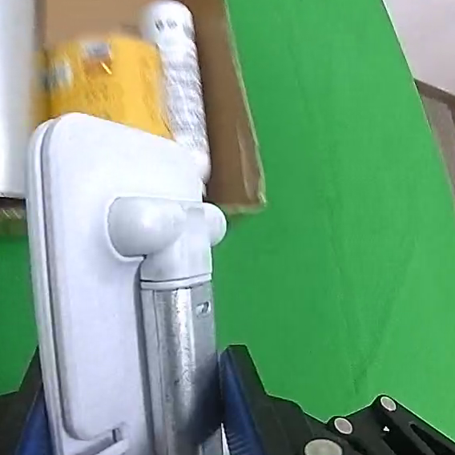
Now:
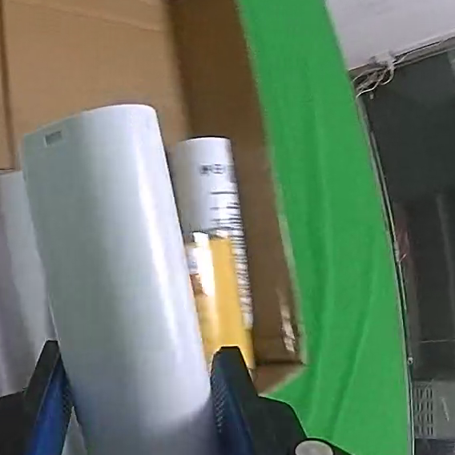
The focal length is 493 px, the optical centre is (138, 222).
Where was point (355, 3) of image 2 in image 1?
[446, 11]
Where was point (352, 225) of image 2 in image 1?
[392, 156]
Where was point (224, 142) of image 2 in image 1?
[182, 8]
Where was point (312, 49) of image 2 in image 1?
out of view
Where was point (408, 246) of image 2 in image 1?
out of view
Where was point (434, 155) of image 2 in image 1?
out of view
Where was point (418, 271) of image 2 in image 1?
out of view
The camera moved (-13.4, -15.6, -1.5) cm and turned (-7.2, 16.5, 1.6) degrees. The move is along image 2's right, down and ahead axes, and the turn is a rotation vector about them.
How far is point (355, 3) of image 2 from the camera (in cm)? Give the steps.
In image 1: (446, 11)
Lens distortion: too large to triangulate
Depth ~ 148.5 cm
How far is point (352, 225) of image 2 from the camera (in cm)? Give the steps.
In image 1: (392, 156)
Lens distortion: too large to triangulate
Depth ~ 58.3 cm
